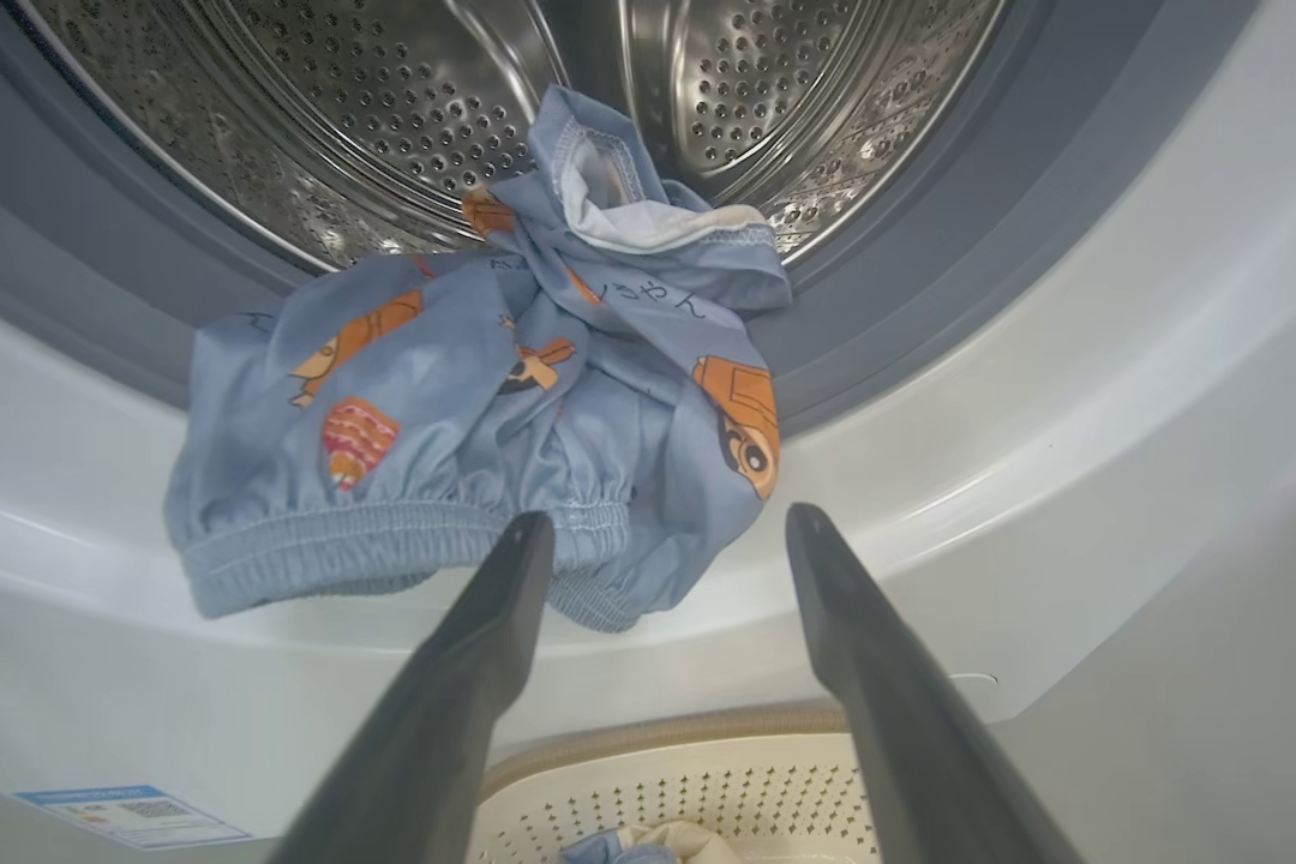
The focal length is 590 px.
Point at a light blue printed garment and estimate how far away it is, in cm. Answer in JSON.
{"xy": [460, 408], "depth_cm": 14.6}
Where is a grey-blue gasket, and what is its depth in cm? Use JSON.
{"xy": [939, 216], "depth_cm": 17.7}
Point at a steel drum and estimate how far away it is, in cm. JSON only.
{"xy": [399, 97], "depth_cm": 38.8}
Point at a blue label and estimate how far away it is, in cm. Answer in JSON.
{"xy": [135, 815], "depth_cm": 29.9}
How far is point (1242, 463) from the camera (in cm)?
23.5
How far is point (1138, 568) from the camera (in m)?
0.29
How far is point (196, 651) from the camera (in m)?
0.20
